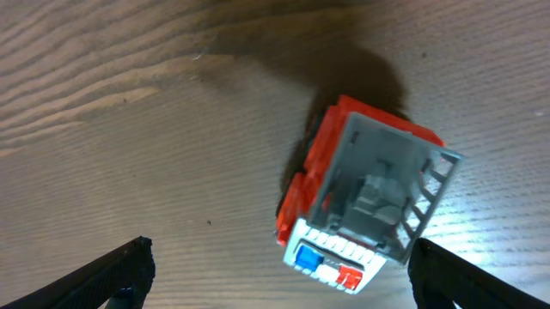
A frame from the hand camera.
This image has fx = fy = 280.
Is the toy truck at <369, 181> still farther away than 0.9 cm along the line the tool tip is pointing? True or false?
True
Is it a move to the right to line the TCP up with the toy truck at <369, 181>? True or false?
True
